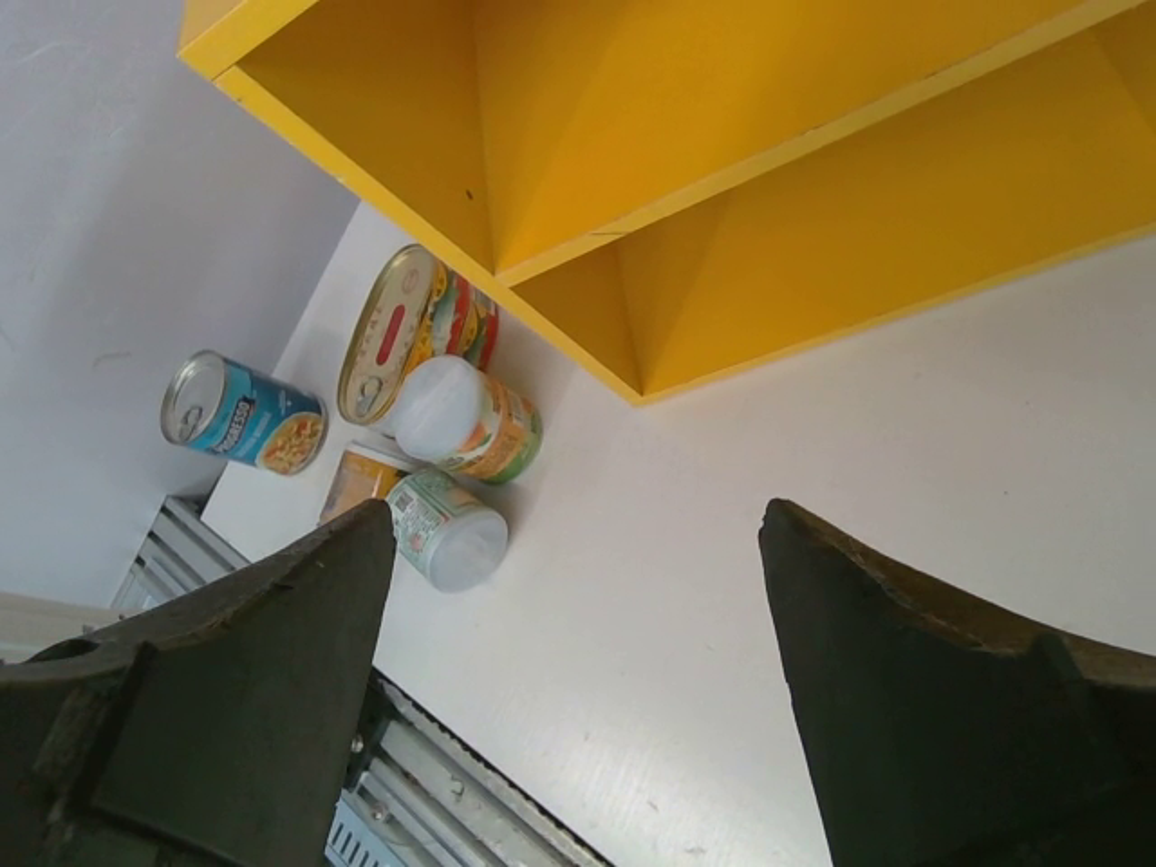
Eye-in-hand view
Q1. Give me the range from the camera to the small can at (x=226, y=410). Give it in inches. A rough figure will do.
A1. 23 inches.

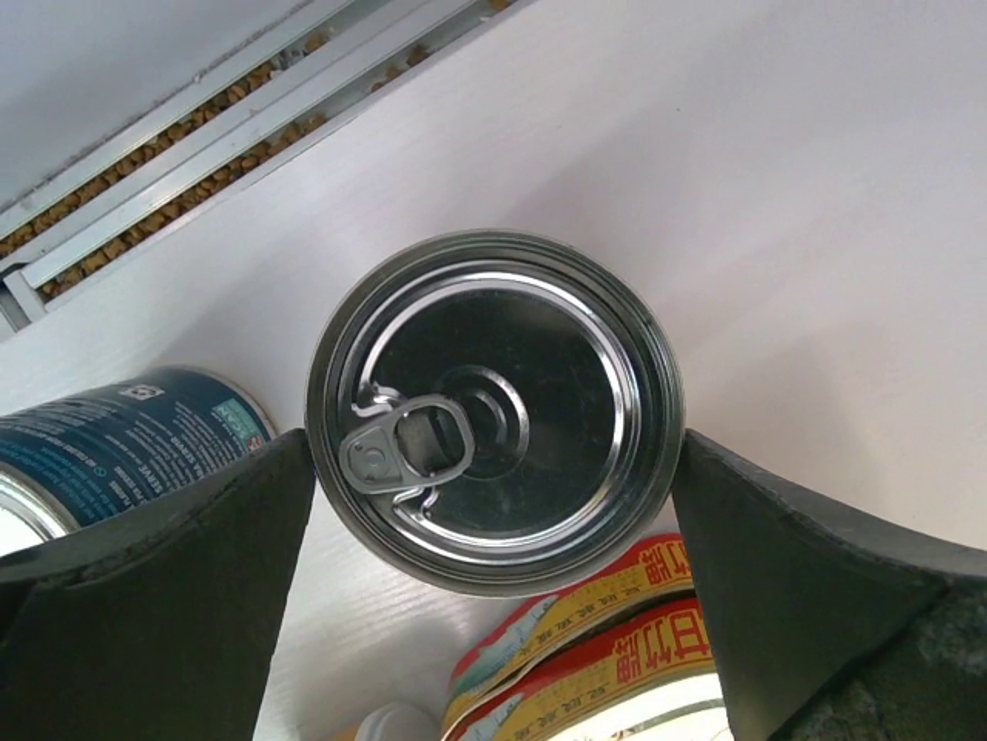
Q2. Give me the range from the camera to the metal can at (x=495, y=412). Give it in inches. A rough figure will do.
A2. 6 inches.

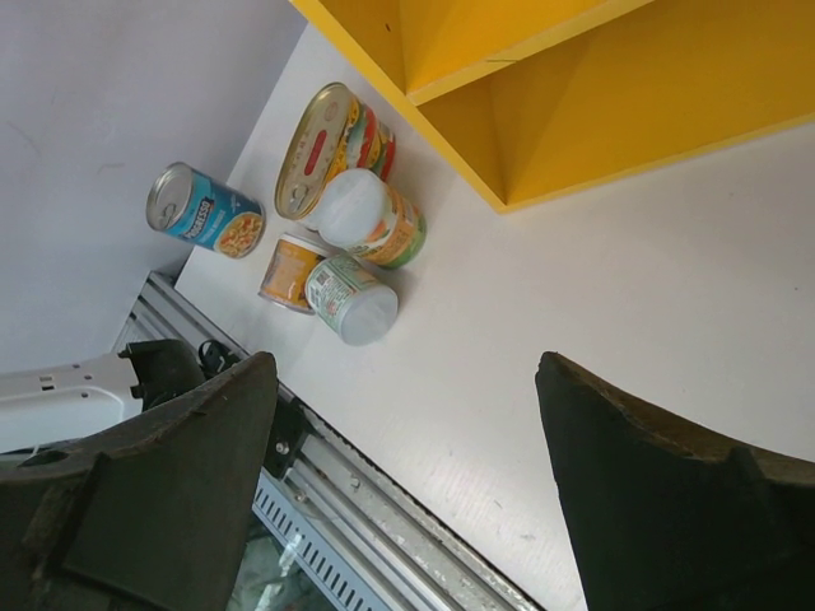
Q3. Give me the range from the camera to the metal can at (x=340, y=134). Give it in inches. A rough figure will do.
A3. 19 inches.

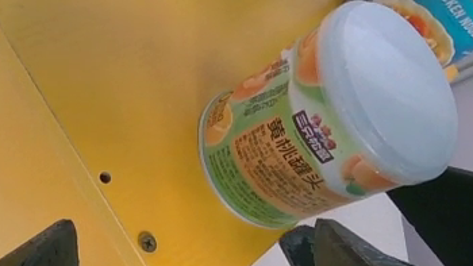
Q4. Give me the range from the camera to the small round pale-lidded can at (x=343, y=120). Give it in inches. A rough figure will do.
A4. 7 inches.

